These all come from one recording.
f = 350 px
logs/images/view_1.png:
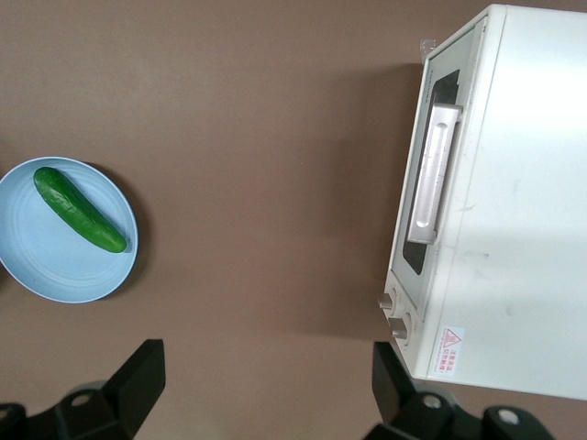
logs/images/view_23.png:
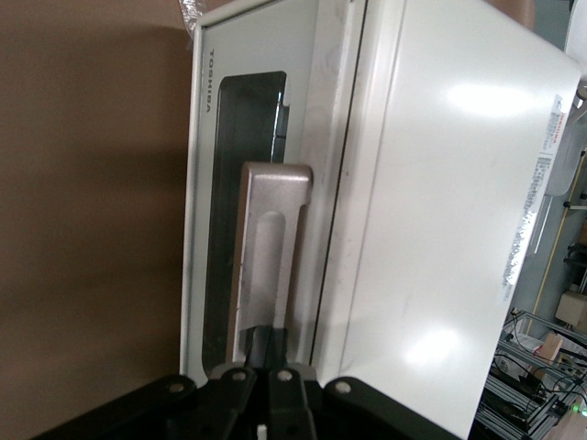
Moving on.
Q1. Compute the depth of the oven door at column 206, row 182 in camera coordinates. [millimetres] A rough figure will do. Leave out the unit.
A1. 258

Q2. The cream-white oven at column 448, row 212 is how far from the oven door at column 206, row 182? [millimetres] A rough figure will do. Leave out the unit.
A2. 165

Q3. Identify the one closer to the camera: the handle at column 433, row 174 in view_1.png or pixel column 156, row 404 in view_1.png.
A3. handle at column 433, row 174 in view_1.png

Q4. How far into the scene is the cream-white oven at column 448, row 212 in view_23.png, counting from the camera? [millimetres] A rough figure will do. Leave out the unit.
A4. 182

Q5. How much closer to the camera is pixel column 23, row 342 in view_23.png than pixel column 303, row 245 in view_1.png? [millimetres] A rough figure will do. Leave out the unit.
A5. 282

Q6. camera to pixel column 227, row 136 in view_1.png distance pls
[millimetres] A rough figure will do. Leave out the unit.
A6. 518

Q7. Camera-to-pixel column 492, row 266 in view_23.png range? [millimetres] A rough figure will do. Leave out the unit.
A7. 236

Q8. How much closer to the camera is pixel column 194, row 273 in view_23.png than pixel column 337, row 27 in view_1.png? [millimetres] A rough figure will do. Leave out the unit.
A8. 198

